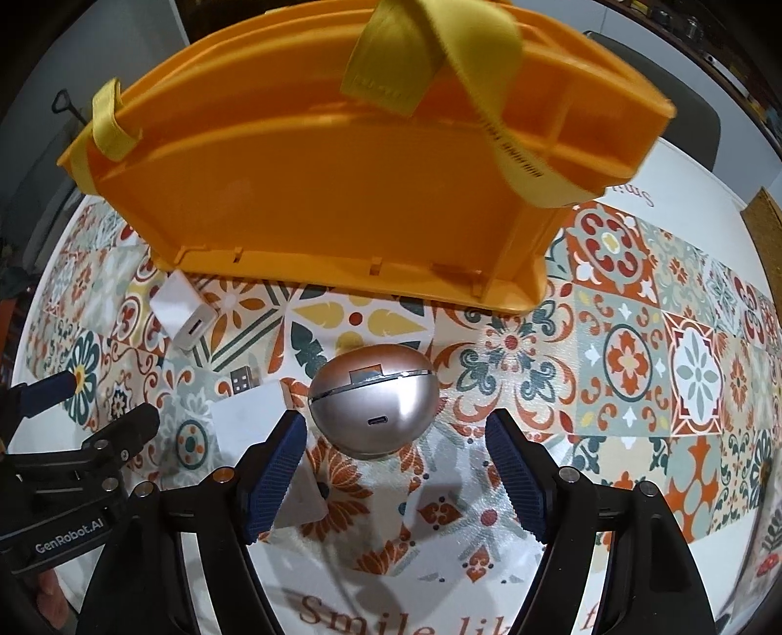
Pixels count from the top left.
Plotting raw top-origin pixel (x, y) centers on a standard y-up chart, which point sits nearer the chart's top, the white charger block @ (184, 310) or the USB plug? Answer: The USB plug
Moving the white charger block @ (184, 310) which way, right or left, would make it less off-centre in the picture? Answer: Right
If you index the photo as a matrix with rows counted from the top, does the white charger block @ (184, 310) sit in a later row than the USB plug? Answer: No
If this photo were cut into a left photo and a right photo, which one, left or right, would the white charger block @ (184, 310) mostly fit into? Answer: Left
